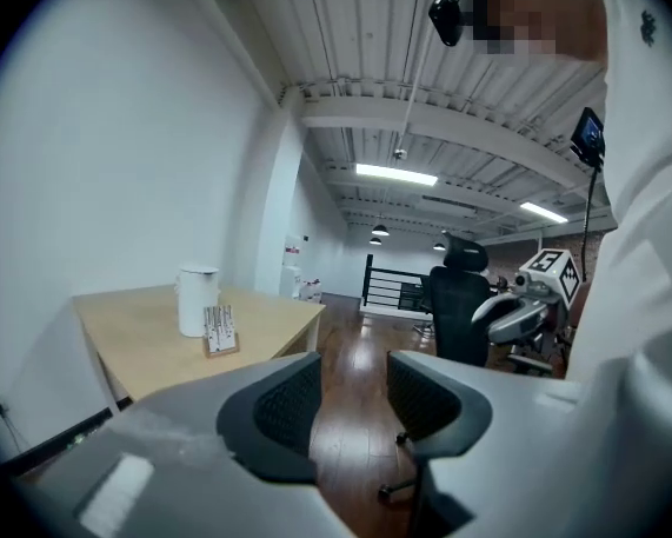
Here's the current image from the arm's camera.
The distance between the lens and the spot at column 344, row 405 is 1.11 meters.
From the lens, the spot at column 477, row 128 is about 1.27 meters away.
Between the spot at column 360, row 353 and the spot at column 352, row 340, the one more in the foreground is the spot at column 360, row 353.
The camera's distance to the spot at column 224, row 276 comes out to 1.45 meters.
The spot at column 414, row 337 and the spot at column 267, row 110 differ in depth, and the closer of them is the spot at column 267, row 110.
